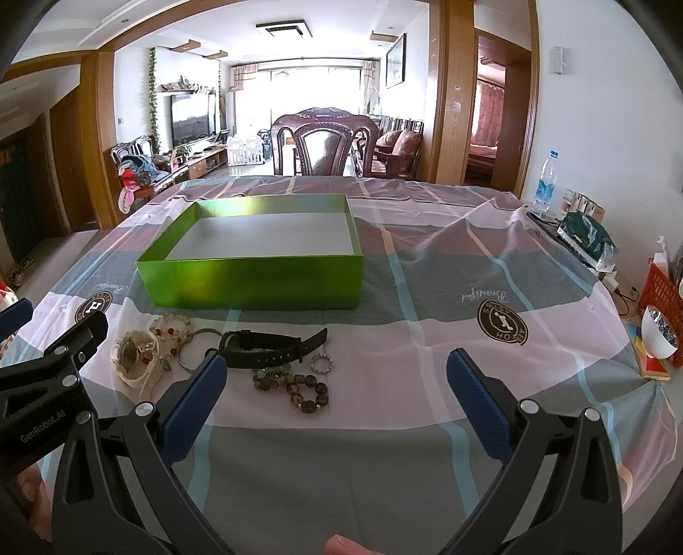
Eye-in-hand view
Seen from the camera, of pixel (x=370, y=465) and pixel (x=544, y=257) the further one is pixel (x=544, y=257).
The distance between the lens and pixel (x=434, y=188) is 767 mm.
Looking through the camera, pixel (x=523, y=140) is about 2126 mm away.
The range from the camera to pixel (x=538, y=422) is 51 mm.
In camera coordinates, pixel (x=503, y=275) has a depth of 375 mm.
